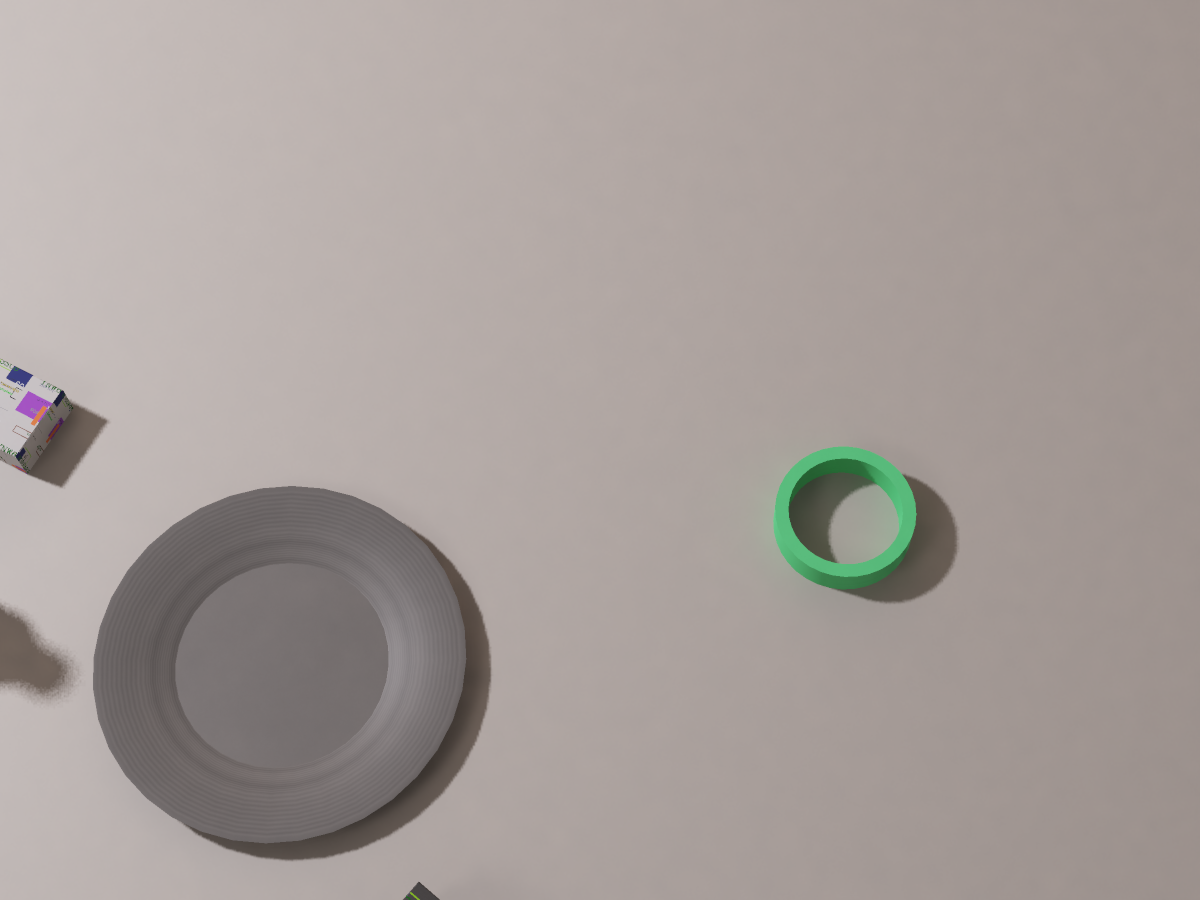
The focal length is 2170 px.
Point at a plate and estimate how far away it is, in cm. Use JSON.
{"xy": [279, 664], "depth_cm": 143.1}
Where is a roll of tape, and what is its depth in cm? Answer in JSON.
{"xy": [860, 467], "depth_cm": 146.8}
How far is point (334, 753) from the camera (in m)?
1.41
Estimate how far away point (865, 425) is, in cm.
149.6
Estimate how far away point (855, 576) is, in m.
1.43
